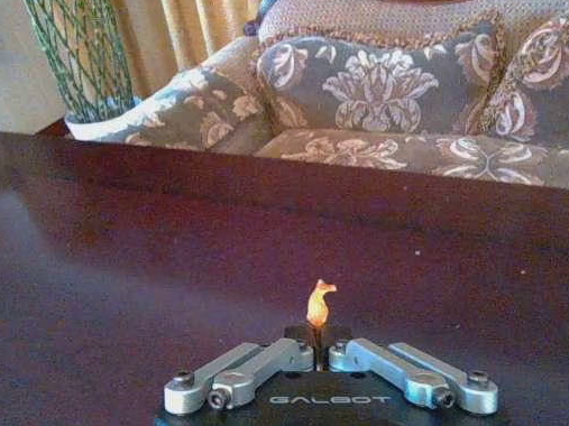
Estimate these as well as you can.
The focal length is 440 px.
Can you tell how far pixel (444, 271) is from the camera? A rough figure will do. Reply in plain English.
It's 28 centimetres away.

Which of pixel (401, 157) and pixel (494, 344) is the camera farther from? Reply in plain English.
Probably pixel (401, 157).

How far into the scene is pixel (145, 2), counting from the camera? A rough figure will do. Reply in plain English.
It's roughly 226 centimetres from the lens.

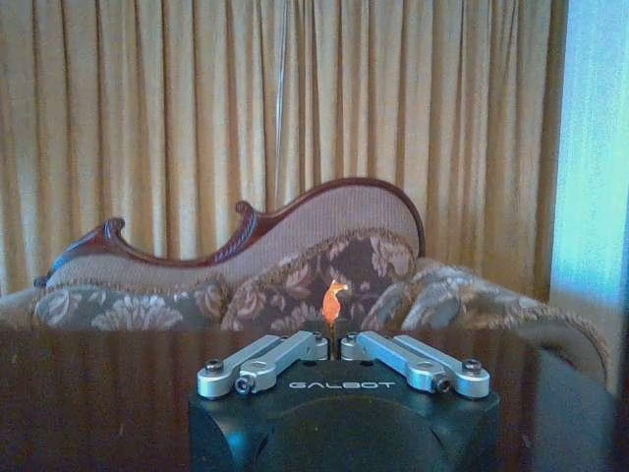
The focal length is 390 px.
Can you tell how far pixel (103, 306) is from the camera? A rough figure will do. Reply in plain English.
It's 141 centimetres away.

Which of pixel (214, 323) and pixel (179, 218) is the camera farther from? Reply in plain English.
Probably pixel (179, 218).

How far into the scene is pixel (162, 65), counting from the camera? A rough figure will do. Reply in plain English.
It's roughly 209 centimetres from the lens.

